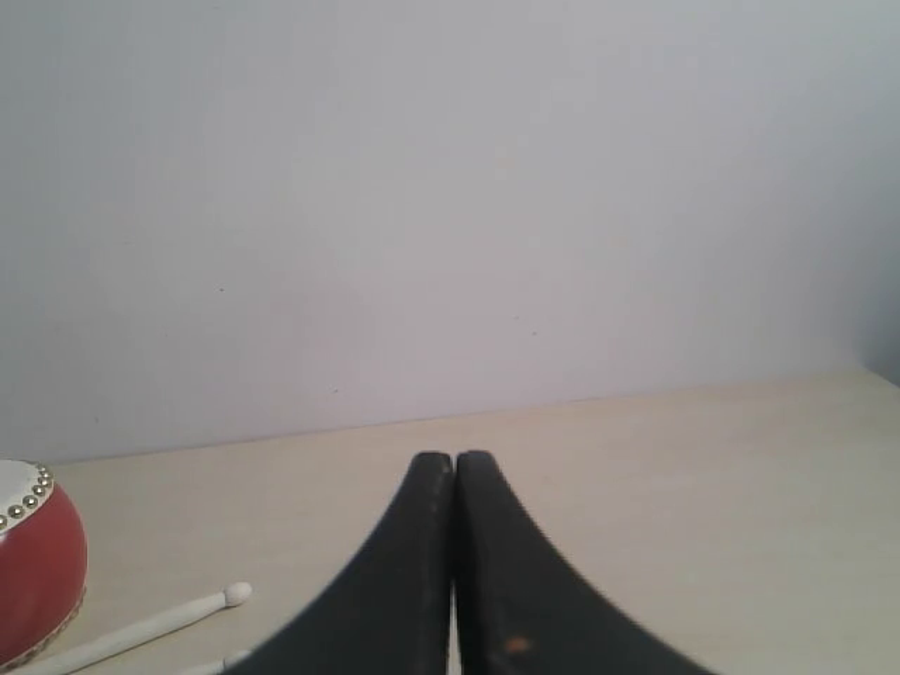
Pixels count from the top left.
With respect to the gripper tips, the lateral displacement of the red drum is 0.255 m to the left.
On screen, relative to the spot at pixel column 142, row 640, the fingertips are higher.
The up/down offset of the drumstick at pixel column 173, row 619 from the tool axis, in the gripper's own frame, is 0.273 m down.
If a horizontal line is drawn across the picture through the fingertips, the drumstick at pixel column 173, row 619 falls below it.
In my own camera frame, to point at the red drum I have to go down.
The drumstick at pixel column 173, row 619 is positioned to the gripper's left.
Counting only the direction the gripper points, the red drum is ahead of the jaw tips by 0.268 m.
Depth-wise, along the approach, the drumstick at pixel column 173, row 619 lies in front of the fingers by 0.259 m.
